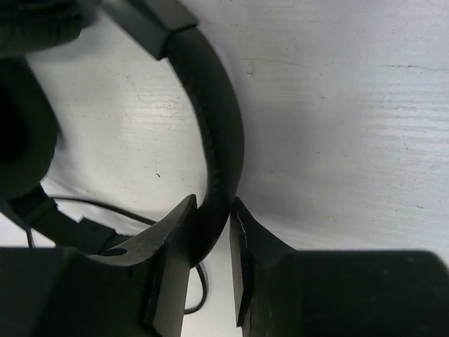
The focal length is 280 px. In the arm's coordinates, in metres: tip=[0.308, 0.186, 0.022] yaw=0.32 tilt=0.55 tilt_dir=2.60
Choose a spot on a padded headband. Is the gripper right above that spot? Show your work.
Padded headband: pixel (161, 24)
Going straight down, the gripper lands at: (213, 203)
Gap right in the picture ≈ -0.009 m
Gap up in the picture ≈ 0.085 m
Picture right, in the arm's axes = (cos(yaw), sin(yaw)) = (cos(0.32), sin(0.32)) = (0.949, 0.315)
Picture up, in the arm's axes = (-sin(yaw), cos(yaw)) = (-0.315, 0.949)
Move = gap right * picture right + gap up * picture up = -0.009 * (0.949, 0.315) + 0.085 * (-0.315, 0.949) = (-0.035, 0.078) m
New position = tip + move = (0.308, 0.186) + (-0.035, 0.078) = (0.273, 0.264) m
Length of the move = sqrt((-0.035)^2 + 0.078^2) = 0.085 m
Lined up (within 0.02 m)? 0.085 >= 0.02, so no
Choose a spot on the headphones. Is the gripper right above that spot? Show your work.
Headphones: pixel (33, 24)
Going straight down, the gripper lands at: (213, 203)
Gap right in the picture ≈ -0.073 m
Gap up in the picture ≈ 0.085 m
Picture right, in the arm's axes = (cos(yaw), sin(yaw)) = (cos(0.32), sin(0.32)) = (0.949, 0.315)
Picture up, in the arm's axes = (-sin(yaw), cos(yaw)) = (-0.315, 0.949)
Move = gap right * picture right + gap up * picture up = -0.073 * (0.949, 0.315) + 0.085 * (-0.315, 0.949) = (-0.096, 0.058) m
New position = tip + move = (0.308, 0.186) + (-0.096, 0.058) = (0.212, 0.244) m
Length of the move = sqrt((-0.096)^2 + 0.058^2) = 0.112 m
Lined up (within 0.02 m)? 0.112 >= 0.02, so no
